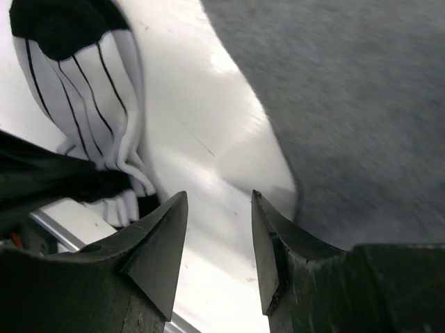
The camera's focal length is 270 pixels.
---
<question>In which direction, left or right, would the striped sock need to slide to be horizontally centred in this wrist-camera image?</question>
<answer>right</answer>
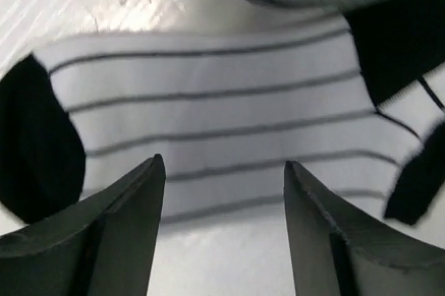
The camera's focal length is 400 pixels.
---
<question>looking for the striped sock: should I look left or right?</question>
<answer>right</answer>
